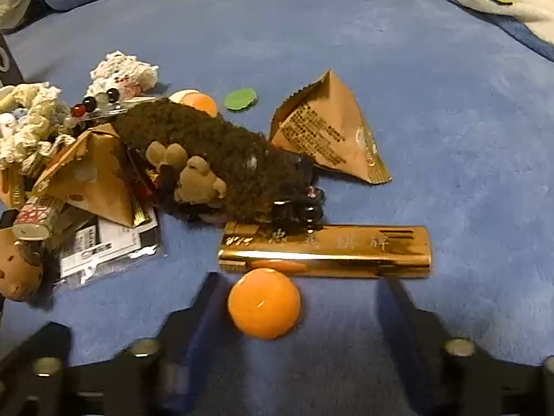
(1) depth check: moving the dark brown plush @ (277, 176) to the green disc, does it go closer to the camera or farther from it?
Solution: farther
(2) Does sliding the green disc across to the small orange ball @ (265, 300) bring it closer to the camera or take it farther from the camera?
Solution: closer
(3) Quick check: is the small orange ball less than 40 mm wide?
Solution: Yes.
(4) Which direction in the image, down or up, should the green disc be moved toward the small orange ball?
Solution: down
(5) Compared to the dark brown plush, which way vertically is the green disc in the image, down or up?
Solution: up
